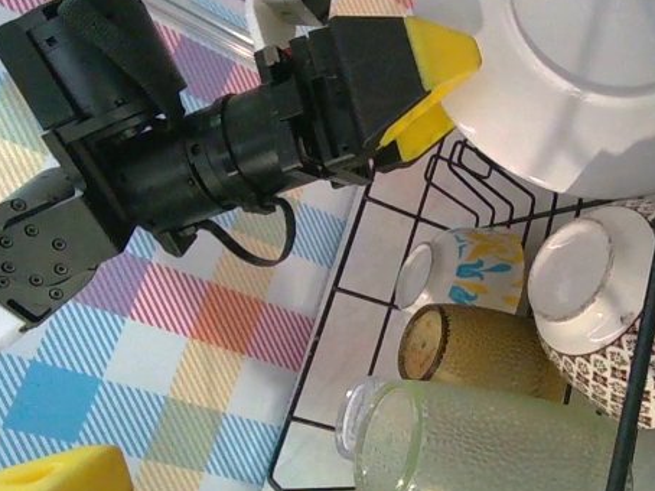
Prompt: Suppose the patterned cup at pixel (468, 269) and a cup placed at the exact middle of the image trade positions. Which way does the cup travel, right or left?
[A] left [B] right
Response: B

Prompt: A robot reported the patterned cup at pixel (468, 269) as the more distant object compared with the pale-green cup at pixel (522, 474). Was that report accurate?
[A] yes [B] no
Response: A

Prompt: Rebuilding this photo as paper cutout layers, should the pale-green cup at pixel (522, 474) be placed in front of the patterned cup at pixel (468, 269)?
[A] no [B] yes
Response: B

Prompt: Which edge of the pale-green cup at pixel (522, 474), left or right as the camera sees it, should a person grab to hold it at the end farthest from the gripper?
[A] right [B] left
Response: A

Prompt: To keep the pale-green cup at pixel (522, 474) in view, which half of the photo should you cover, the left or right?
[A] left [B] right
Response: A

